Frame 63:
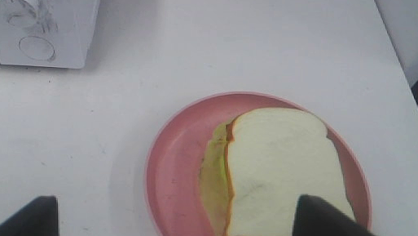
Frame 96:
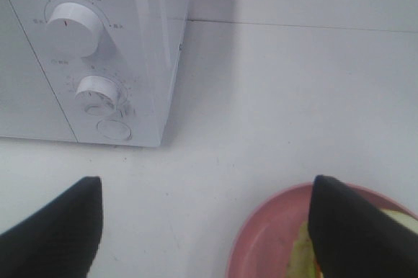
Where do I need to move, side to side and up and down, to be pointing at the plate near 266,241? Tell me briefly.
About 6.1 centimeters right and 17.5 centimeters down.

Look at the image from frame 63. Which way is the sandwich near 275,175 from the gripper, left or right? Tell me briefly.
Right, that's it.

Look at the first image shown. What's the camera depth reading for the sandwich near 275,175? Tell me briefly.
Depth: 36.5 centimeters.

